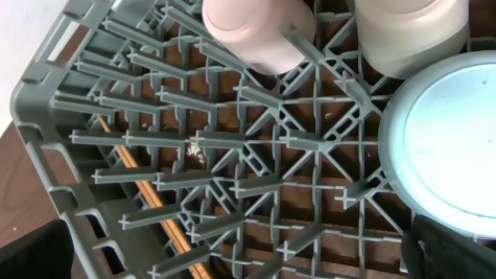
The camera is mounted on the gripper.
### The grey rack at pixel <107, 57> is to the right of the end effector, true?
No.

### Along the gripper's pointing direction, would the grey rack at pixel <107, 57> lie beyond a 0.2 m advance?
Yes.

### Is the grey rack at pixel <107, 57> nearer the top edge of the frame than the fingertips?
Yes.

